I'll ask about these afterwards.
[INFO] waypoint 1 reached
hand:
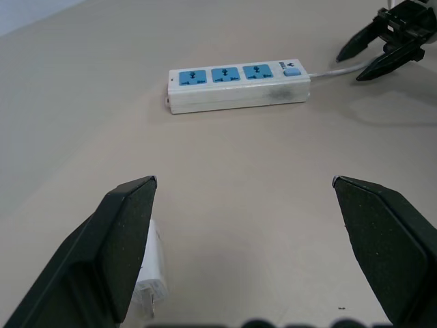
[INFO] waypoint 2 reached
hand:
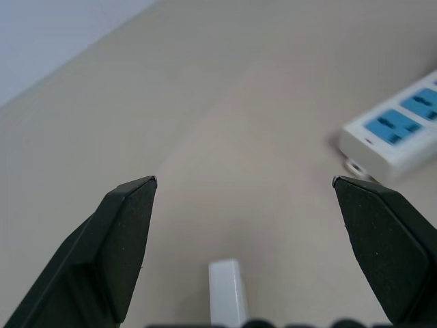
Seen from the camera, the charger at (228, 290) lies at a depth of 7.5 inches.
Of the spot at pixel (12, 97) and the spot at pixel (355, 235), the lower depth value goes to the spot at pixel (355, 235).
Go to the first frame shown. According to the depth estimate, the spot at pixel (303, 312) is 7.3 inches from the camera.
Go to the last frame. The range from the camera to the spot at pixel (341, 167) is 10.5 inches.
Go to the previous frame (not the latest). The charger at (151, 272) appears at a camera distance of 7.2 inches.
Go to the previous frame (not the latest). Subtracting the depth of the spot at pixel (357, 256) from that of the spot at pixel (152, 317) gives 3.9 inches.
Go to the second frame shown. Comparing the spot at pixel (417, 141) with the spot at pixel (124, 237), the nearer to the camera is the spot at pixel (124, 237).
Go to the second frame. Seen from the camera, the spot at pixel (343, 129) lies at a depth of 10.2 inches.
